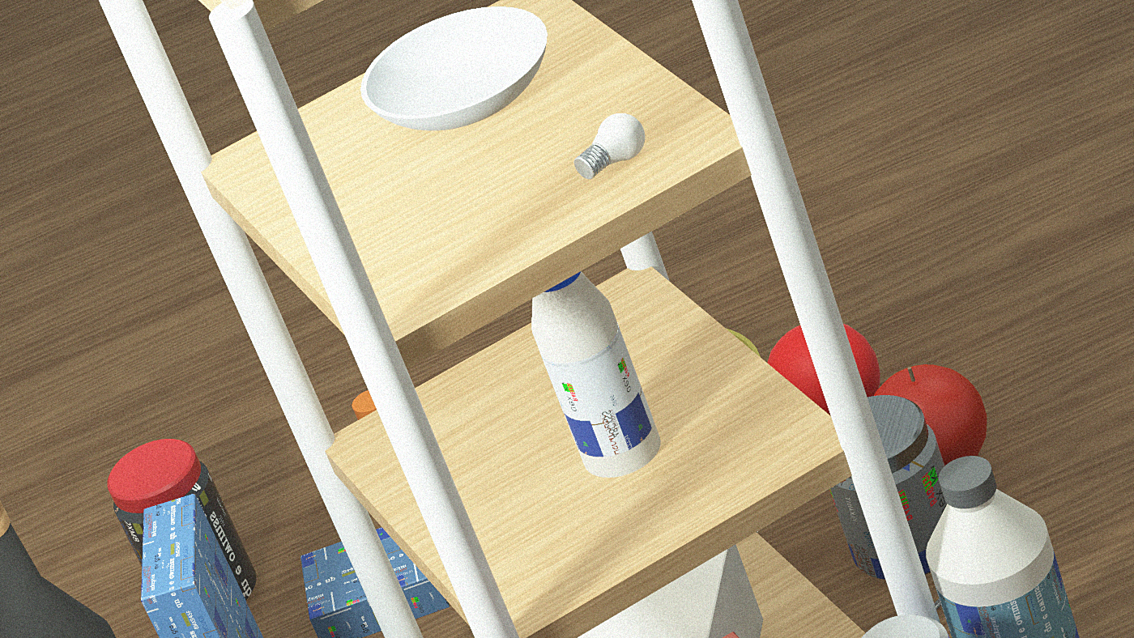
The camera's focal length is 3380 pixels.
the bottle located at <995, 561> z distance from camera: 1.88 m
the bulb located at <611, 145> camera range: 1.74 m
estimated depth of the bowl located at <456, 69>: 1.88 m
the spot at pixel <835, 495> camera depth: 2.06 m
